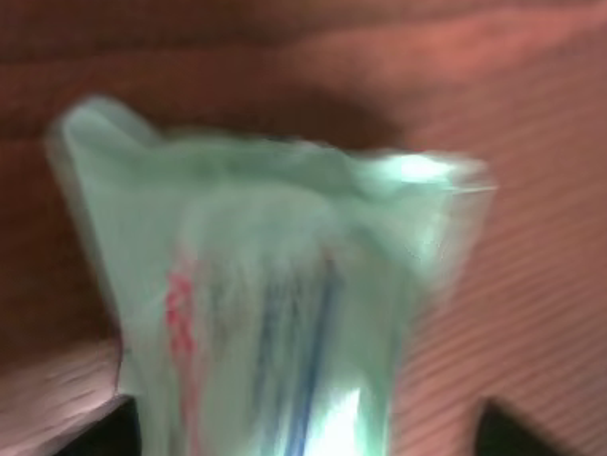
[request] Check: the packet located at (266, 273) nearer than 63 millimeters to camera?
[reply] no
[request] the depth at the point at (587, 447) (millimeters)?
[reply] Looks like 166 millimeters.
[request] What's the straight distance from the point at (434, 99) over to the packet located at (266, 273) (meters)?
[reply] 0.061 meters or so.
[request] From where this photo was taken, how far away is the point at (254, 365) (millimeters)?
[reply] About 117 millimeters from the camera.
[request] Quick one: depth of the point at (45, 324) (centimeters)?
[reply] 10.4 centimeters or so.
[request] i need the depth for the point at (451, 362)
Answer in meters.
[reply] The depth is 0.142 meters.
